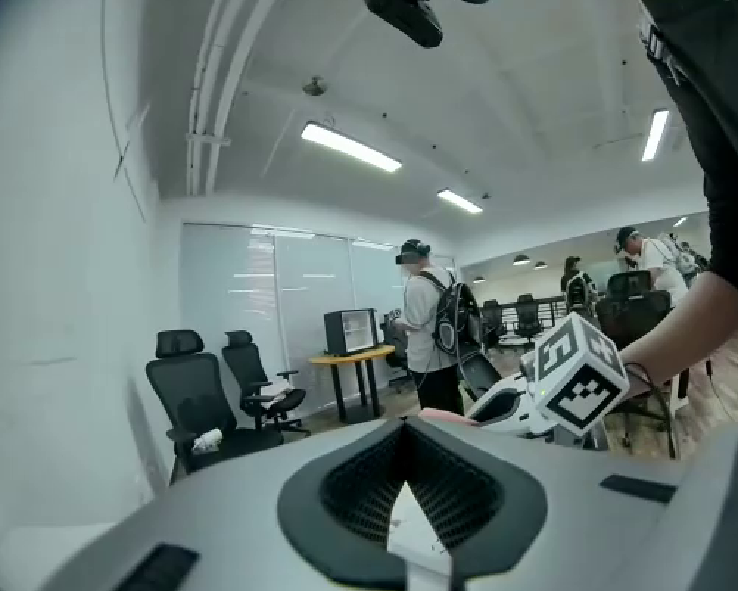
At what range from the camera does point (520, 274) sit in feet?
14.554

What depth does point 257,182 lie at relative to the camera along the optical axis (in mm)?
2579

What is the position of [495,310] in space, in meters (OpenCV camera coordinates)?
(2.748, 0.294, 4.377)

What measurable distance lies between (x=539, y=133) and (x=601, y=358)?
164.80 inches

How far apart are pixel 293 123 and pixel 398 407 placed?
3541mm

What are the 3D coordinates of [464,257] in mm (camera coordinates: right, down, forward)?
(2188, -917, 4841)

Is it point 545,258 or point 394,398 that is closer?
point 394,398

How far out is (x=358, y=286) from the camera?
129.95 inches

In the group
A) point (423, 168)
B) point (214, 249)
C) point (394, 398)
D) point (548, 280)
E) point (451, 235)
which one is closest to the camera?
point (214, 249)

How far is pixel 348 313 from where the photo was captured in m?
2.367

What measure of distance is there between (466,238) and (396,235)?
1.939 m

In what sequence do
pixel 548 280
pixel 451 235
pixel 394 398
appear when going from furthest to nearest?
pixel 451 235 > pixel 548 280 > pixel 394 398

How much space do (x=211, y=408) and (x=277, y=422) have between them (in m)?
0.890

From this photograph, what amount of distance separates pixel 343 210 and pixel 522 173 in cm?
346.7

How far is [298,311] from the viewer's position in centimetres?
270.9

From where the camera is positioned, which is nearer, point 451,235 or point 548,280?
point 548,280

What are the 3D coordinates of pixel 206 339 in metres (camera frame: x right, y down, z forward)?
(-1.665, 0.418, 2.045)

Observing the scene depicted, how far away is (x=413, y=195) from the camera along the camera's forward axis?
4063 mm

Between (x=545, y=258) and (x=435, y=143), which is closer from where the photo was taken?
(x=435, y=143)

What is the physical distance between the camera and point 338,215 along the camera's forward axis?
3.267 m

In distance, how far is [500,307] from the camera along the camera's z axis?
4324mm

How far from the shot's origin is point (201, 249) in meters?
2.137

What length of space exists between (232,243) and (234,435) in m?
1.970
